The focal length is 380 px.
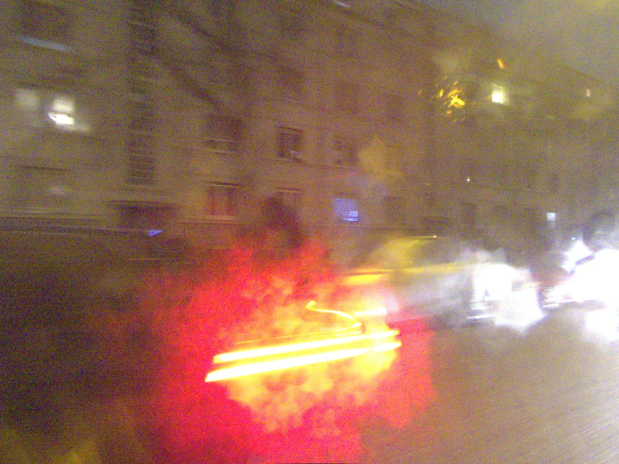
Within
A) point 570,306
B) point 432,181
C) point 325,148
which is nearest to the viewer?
point 570,306

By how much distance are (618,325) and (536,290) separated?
1997mm

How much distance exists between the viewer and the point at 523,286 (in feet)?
27.0

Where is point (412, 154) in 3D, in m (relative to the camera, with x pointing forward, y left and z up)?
(23.94, -6.56, 4.70)

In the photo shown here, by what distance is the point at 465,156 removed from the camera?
26803 millimetres

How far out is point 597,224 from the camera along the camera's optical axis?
1047 inches

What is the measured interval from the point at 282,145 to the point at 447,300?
1503cm

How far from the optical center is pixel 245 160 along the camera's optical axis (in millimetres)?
9870

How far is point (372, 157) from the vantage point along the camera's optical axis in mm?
22356

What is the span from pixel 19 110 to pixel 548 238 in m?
24.3

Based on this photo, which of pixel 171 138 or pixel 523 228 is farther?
pixel 523 228

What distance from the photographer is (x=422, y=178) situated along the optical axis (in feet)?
81.1

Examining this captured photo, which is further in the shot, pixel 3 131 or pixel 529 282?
pixel 3 131

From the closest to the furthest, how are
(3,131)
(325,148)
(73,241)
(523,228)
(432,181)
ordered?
(73,241) → (3,131) → (325,148) → (432,181) → (523,228)

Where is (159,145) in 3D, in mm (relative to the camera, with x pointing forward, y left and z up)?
(16863, 6538, 3628)

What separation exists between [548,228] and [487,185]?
17.6ft

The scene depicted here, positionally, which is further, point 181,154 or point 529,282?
point 181,154

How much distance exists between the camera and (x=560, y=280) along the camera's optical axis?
28.3ft

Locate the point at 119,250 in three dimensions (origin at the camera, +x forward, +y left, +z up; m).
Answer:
(1.70, 0.84, -0.08)

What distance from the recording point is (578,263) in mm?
9122

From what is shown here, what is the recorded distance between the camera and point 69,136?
49.4 feet

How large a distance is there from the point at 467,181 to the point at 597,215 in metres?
9.85

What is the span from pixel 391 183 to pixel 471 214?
7.85 metres
